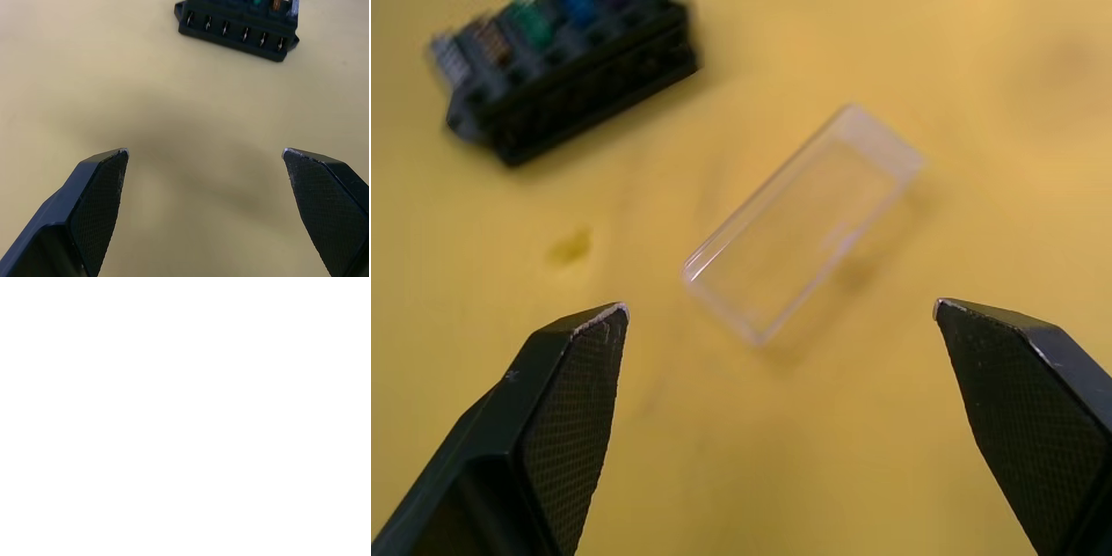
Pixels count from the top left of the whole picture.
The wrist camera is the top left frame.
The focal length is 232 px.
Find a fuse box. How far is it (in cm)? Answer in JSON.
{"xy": [239, 28], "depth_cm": 19.5}
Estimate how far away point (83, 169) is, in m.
0.071
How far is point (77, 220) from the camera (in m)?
0.059
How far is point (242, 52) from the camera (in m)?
0.208
